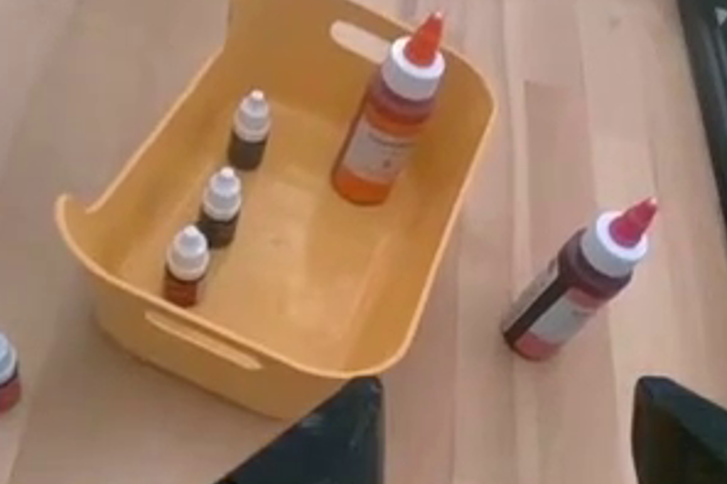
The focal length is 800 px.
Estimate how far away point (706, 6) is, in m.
0.654
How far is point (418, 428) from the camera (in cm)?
38.7
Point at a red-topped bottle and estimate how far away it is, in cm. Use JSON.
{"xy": [381, 114], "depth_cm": 38.8}
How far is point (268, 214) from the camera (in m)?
0.414
